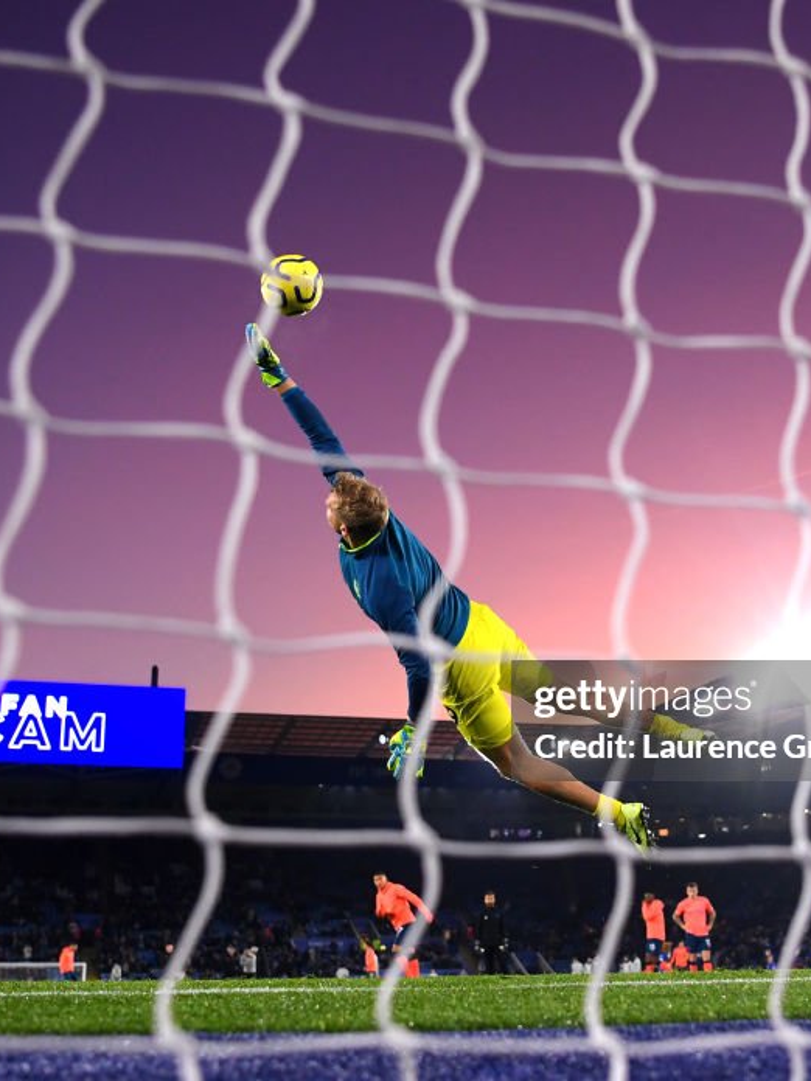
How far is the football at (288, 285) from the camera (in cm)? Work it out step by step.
Endpoints: (292, 254), (292, 317)
Actual span ~ 25.2 cm
Span in the image = 317 - 254 = 63 px
Focal length ~ 1340 px
Depth = focal length * actual span / span in the image = 1340 * 25.2 / 63 = 536.0 cm
